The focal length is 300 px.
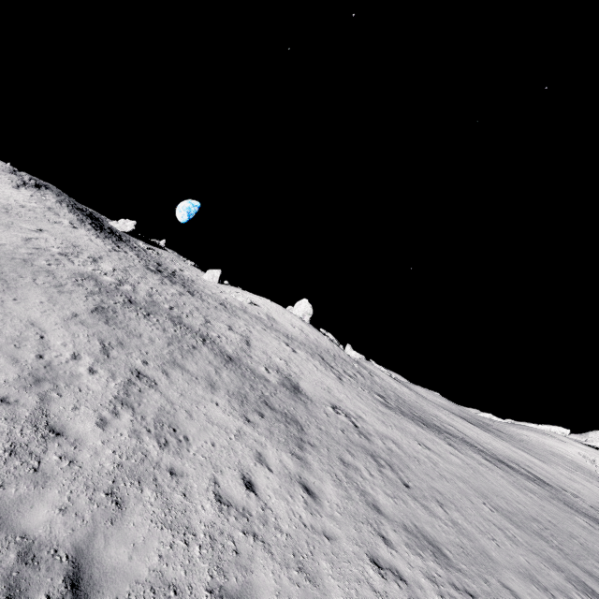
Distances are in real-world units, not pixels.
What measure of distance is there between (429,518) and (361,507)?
10.1 feet

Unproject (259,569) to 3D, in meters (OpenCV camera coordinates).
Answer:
(-0.77, 5.23, 5.80)

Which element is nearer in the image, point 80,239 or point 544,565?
point 544,565

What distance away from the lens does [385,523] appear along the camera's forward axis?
8.98m

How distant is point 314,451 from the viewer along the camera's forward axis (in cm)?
1119

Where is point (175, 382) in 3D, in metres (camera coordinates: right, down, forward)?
(-4.73, 3.16, 11.43)

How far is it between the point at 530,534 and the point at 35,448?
1806cm

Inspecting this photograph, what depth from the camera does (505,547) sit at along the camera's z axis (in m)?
10.8

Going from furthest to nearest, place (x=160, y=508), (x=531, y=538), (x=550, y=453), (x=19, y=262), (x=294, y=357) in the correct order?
(x=550, y=453) → (x=294, y=357) → (x=19, y=262) → (x=531, y=538) → (x=160, y=508)

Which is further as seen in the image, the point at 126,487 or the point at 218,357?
the point at 218,357

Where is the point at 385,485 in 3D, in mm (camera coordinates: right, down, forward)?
(3199, 6940, 11188)

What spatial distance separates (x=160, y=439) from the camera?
805 cm

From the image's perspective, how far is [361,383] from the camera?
2844 centimetres

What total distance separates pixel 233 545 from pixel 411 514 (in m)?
6.92

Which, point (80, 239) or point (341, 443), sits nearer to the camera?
point (341, 443)

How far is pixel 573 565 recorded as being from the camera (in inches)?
468

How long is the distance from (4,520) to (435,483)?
14625 mm

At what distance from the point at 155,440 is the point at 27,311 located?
7924 millimetres

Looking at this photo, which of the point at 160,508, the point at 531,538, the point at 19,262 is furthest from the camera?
the point at 19,262

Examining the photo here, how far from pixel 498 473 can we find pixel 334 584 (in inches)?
757

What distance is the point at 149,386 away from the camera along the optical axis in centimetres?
1033

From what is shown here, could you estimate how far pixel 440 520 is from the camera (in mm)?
10555

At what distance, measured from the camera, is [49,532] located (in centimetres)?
476
